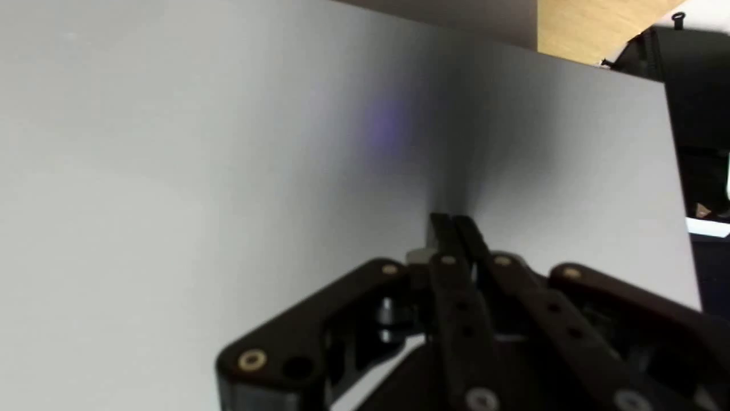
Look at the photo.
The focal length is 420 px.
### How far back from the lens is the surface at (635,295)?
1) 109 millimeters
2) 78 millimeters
1

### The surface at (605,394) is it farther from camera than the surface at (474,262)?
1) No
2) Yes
1

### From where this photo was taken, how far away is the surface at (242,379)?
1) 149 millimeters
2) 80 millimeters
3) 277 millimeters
2

